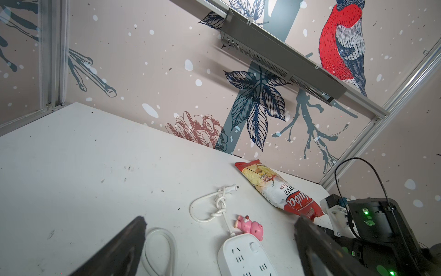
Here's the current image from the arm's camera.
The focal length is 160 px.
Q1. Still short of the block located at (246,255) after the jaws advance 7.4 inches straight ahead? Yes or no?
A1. No.

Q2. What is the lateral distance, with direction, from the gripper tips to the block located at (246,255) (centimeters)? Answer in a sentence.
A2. The left-right offset of the block located at (246,255) with respect to the end effector is 5.2 centimeters to the right.

